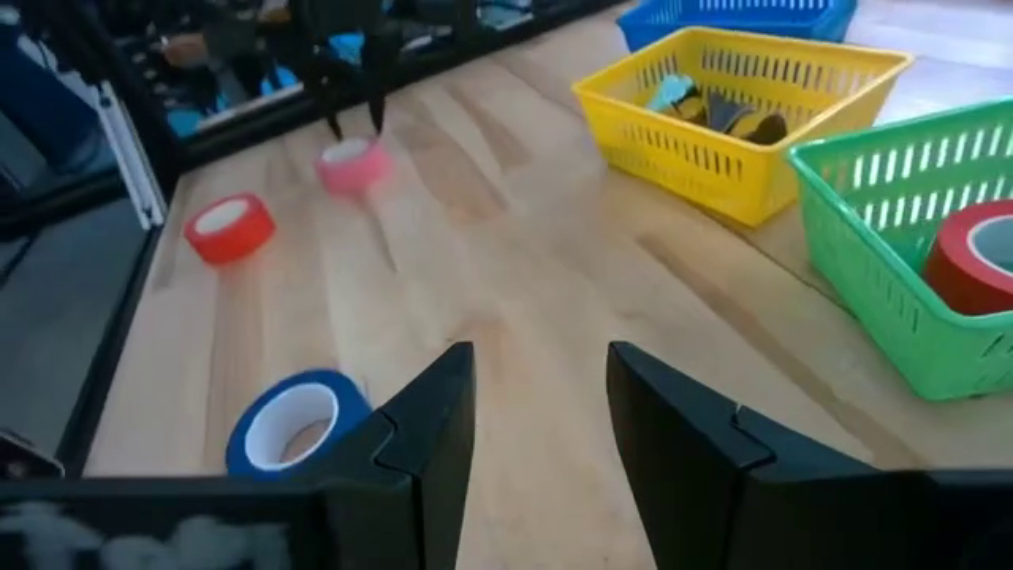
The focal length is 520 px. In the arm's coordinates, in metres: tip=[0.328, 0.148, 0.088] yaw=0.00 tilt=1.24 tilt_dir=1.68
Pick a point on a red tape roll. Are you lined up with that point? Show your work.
Red tape roll: at (230, 228)
Going straight down, the gripper lands at: (626, 557)
Gap right in the picture ≈ -0.244 m
Gap up in the picture ≈ 0.245 m
Picture right, in the arm's axes = (cos(yaw), sin(yaw)) = (cos(0.00), sin(0.00)) = (1.000, 0.000)
Picture up, in the arm's axes = (-sin(yaw), cos(yaw)) = (0.000, 1.000)
Move = gap right * picture right + gap up * picture up = -0.244 * (1.000, 0.000) + 0.245 * (0.000, 1.000) = (-0.244, 0.245) m
New position = tip + move = (0.328, 0.148) + (-0.244, 0.245) = (0.084, 0.393) m
Length of the move = sqrt((-0.244)^2 + 0.245^2) = 0.346 m
Lined up (within 0.02 m)? 0.346 >= 0.02, so no
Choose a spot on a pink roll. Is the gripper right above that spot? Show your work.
Pink roll: at (353, 163)
Going straight down, the gripper lands at: (626, 557)
Gap right in the picture ≈ -0.161 m
Gap up in the picture ≈ 0.311 m
Picture right, in the arm's axes = (cos(yaw), sin(yaw)) = (cos(0.00), sin(0.00)) = (1.000, 0.000)
Picture up, in the arm's axes = (-sin(yaw), cos(yaw)) = (0.000, 1.000)
Move = gap right * picture right + gap up * picture up = -0.161 * (1.000, 0.000) + 0.311 * (0.000, 1.000) = (-0.161, 0.311) m
New position = tip + move = (0.328, 0.148) + (-0.161, 0.311) = (0.167, 0.459) m
Length of the move = sqrt((-0.161)^2 + 0.311^2) = 0.350 m
Lined up (within 0.02 m)? 0.350 >= 0.02, so no
